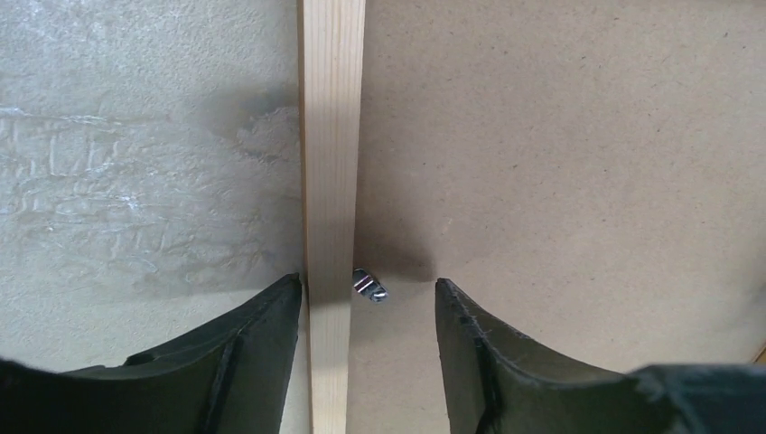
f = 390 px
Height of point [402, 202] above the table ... 0.0 cm
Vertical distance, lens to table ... 12.4 cm
